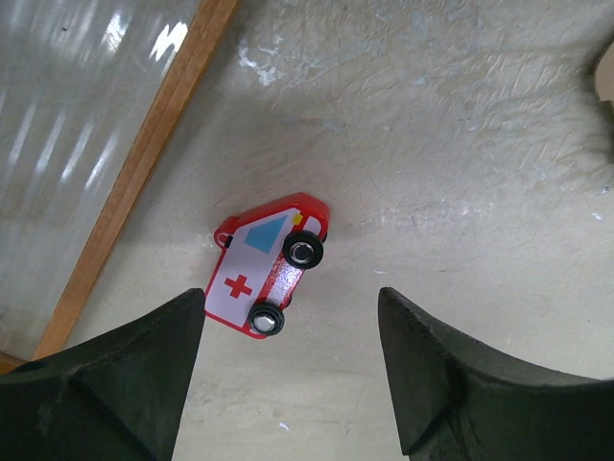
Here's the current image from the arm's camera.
Which is at a greater distance from the camera, the spot at (x=291, y=94) or the spot at (x=576, y=208)?

The spot at (x=576, y=208)

Report the depth value at the spot at (x=194, y=34).

Roughly 10.8cm

Is it the case that the spot at (x=243, y=97) lies farther from the camera than the spot at (x=25, y=359)? Yes or no?

No

